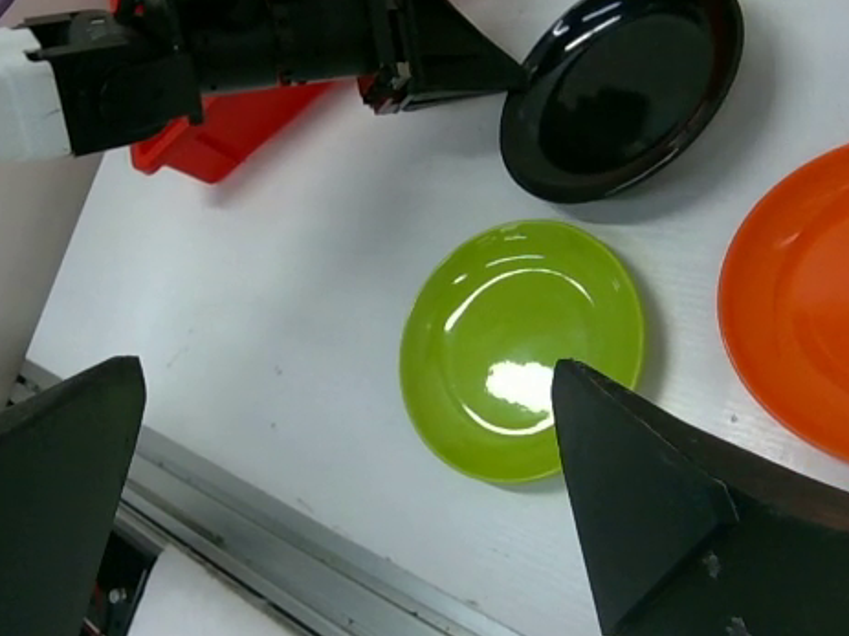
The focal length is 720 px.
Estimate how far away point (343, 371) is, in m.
0.495
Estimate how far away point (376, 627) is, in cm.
42.2
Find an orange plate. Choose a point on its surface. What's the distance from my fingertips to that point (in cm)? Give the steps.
Where the fingertips would meet: pixel (343, 375), depth ≈ 14.9 cm
Orange plate: pixel (829, 288), depth ≈ 32.5 cm
Forward = object depth − fingertip depth = 32.5 − 14.9 = 17.6 cm
Right of the fingertips ≈ 21.5 cm
Down from the fingertips ≈ -1.6 cm
Distance = √(forward² + right² + down²) = √(17.6² + 21.5² + (-1.6)²) = 27.8 cm
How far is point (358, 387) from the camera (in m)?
0.483
